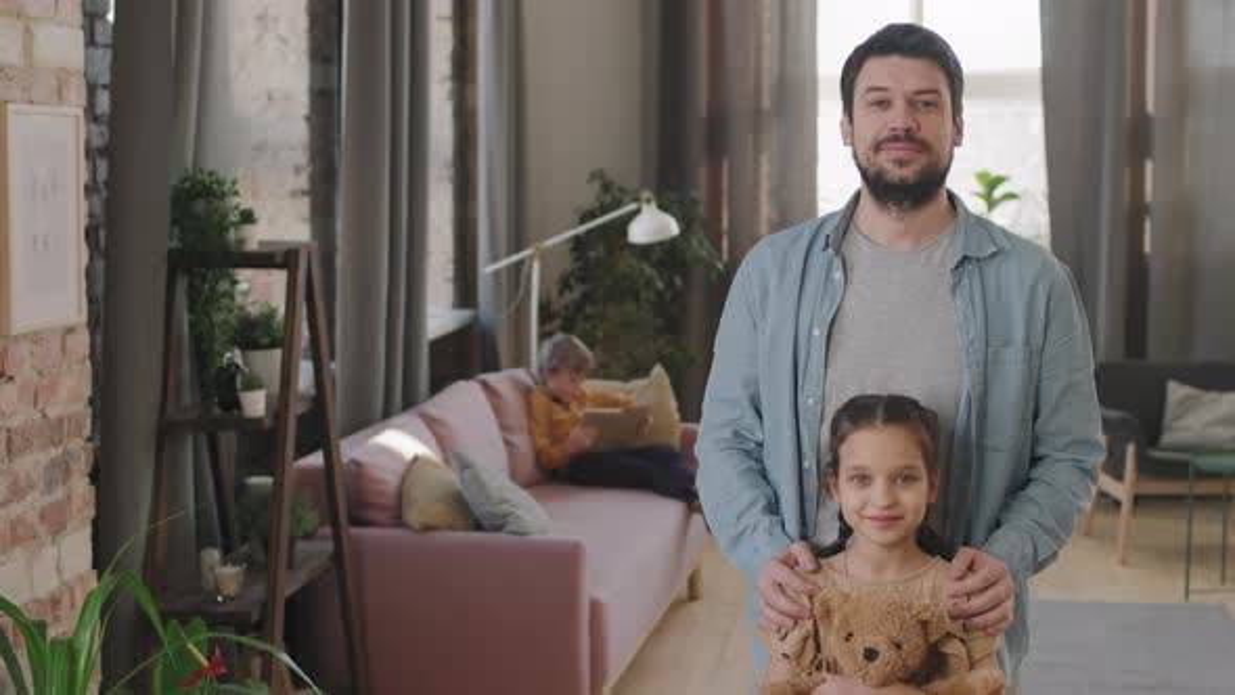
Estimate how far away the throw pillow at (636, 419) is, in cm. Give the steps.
Opposite edges: (586, 415), (679, 415)
Real span ~ 33.0 cm
Span in pixels = 679 - 586 = 93 px
Focal length ~ 1830 px
Distance = focal length * real span / span in pixels = 1830 * 33.0 / 93 = 649.4 cm
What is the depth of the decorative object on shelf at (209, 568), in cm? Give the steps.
Opposite edges: (210, 546), (210, 592)
Real span ~ 10.1 cm
Span in pixels = 592 - 546 = 46 px
Distance = focal length * real span / span in pixels = 1830 * 10.1 / 46 = 401.8 cm
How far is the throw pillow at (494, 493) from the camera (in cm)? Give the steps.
Opposite edges: (450, 456), (547, 532)
Real span ~ 32.0 cm
Span in pixels = sqrt((547 - 450)**2 + (532 - 456)**2) = 123 px
Distance = focal length * real span / span in pixels = 1830 * 32.0 / 123 = 476.1 cm
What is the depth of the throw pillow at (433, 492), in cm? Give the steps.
Opposite edges: (428, 454), (428, 531)
Real span ~ 20.0 cm
Span in pixels = 531 - 454 = 77 px
Distance = focal length * real span / span in pixels = 1830 * 20.0 / 77 = 475.3 cm
